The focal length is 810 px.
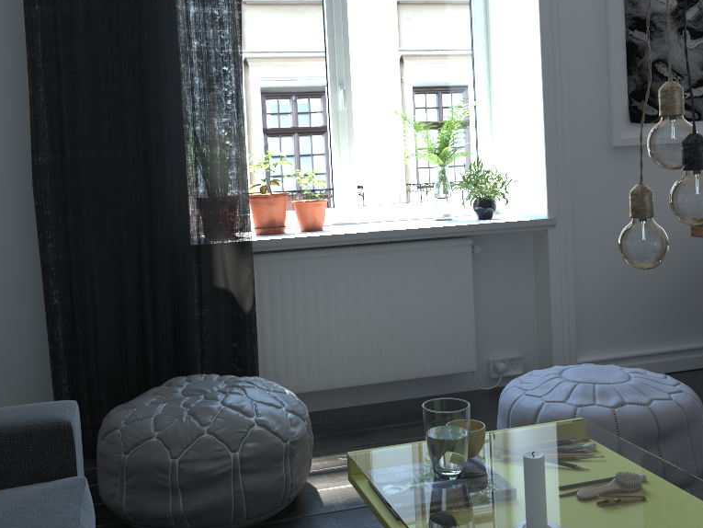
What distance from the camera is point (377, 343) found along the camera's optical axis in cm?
350

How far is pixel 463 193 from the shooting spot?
404cm

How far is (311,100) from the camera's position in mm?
3780

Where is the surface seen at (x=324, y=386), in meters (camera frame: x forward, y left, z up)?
(3.45, 0.11, -0.51)

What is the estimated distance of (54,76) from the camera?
9.50 feet

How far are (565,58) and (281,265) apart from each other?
1.57 m

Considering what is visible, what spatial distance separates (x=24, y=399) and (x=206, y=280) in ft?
2.68

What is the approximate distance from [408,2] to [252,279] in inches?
65.0

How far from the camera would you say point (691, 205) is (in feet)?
3.73

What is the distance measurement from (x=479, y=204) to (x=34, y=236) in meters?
1.90

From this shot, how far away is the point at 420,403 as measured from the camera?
3585 millimetres

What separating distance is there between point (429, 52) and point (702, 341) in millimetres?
1908

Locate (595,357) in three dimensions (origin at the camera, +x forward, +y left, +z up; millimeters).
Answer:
(3756, -1116, -422)

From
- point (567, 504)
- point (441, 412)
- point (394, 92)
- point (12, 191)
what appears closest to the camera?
point (441, 412)

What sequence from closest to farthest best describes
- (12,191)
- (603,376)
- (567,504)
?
(603,376) < (12,191) < (567,504)

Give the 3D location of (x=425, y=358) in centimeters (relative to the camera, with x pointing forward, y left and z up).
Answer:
(357, -32, -41)

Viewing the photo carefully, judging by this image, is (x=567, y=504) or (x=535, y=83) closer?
(x=535, y=83)

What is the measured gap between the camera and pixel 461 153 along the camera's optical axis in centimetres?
374

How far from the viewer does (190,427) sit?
2354mm

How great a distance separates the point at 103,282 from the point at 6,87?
0.82 meters

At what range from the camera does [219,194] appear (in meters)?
3.10

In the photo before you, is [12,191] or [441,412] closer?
[441,412]

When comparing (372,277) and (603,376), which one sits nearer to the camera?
(603,376)
